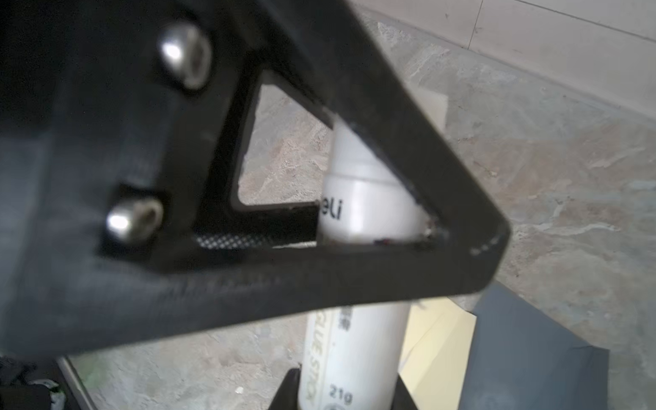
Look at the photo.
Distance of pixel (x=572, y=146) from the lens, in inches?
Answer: 15.3
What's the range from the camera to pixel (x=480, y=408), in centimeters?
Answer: 27.6
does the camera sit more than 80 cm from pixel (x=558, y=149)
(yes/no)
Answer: No
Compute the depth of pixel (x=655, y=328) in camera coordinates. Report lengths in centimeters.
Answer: 28.3
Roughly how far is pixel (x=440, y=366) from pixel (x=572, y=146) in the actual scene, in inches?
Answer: 13.1
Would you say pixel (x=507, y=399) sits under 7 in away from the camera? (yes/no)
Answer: No
